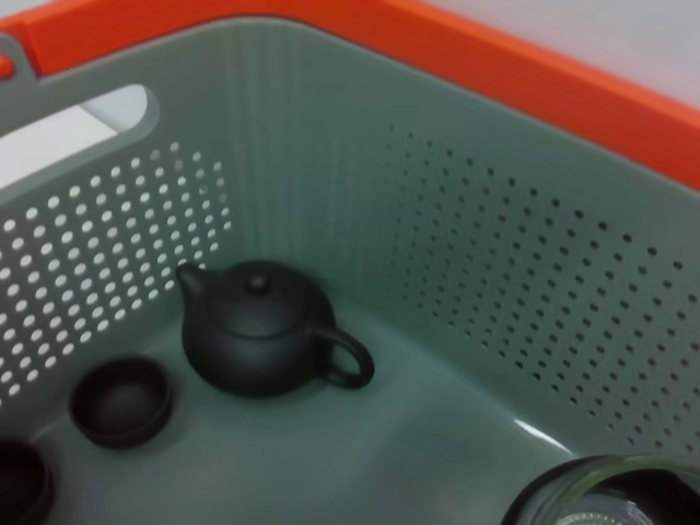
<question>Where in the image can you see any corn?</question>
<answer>I can't see the corn here.</answer>
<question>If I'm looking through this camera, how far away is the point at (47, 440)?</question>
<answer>13.4 inches.</answer>
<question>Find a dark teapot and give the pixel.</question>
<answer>(261, 327)</answer>
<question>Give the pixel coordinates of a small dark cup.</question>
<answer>(120, 399)</answer>
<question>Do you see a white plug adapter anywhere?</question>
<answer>No.</answer>
